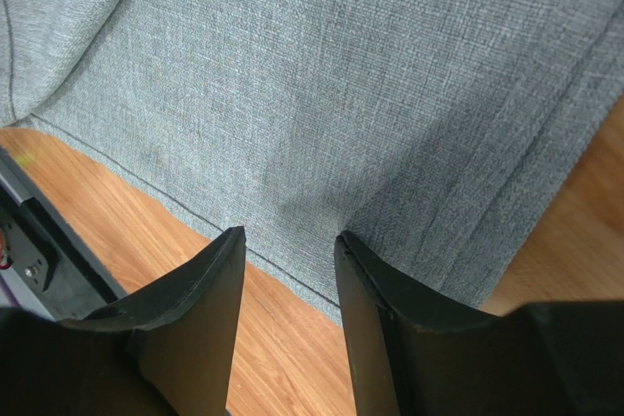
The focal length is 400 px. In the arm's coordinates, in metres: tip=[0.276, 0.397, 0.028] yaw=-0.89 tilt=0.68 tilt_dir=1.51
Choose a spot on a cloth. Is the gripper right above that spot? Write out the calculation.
Cloth: pixel (313, 101)
Where the gripper would land: (308, 222)
Error right in the image ≈ 0.002 m
Error up in the image ≈ 0.049 m
Image right, in the arm's axes = (cos(yaw), sin(yaw)) = (cos(-0.89), sin(-0.89)) = (0.629, -0.777)
Image up, in the arm's axes = (-sin(yaw), cos(yaw)) = (0.777, 0.629)
Move = error right × image right + error up × image up = 0.002 × (0.629, -0.777) + 0.049 × (0.777, 0.629) = (0.039, 0.029) m
Goal = tip + move = (0.276, 0.397) + (0.039, 0.029) = (0.315, 0.426) m
Distance to move = √(0.039² + 0.029²) = 0.049 m
Lined up (within 0.02 m)? 0.049 ≥ 0.02, so no
